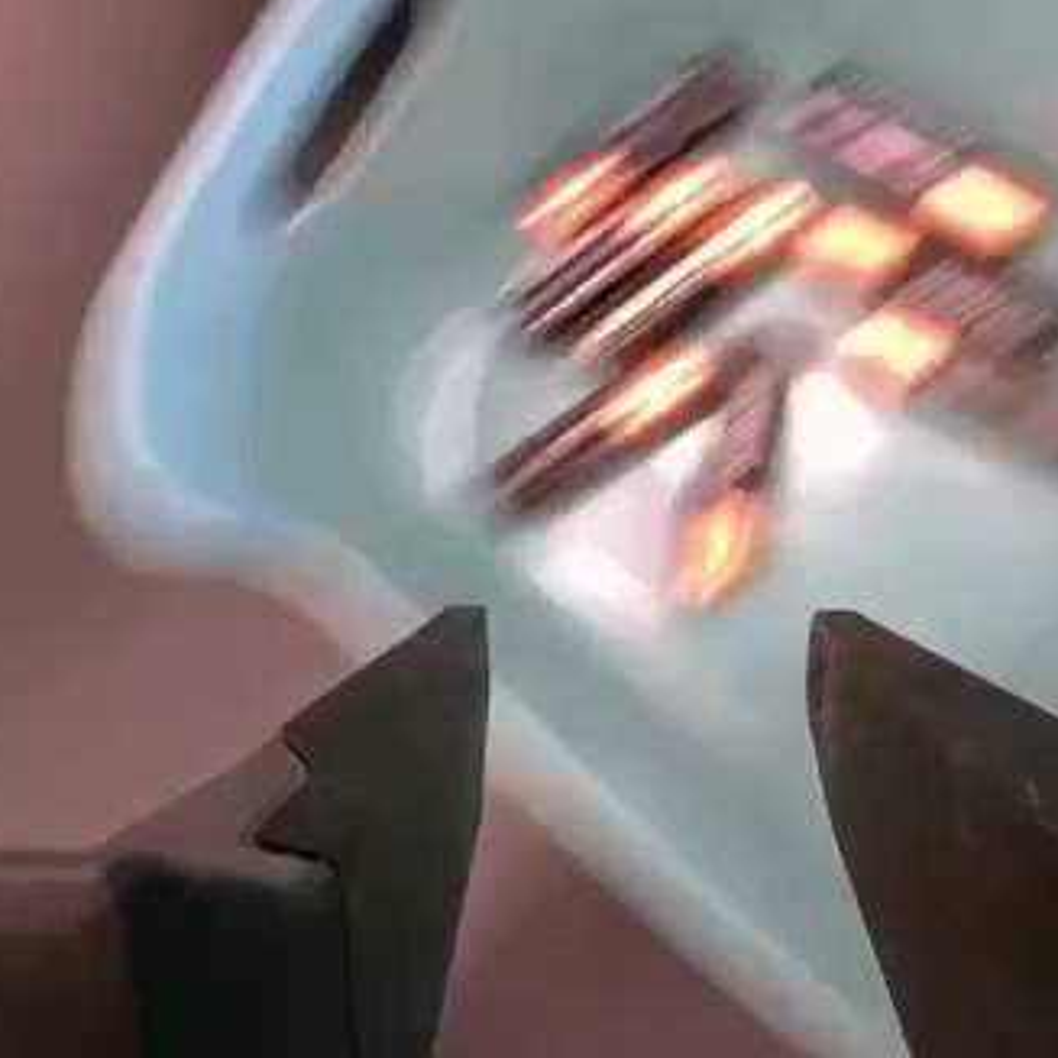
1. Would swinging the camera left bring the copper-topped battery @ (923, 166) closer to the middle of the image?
no
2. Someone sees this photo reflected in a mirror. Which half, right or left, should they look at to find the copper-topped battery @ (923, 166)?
left
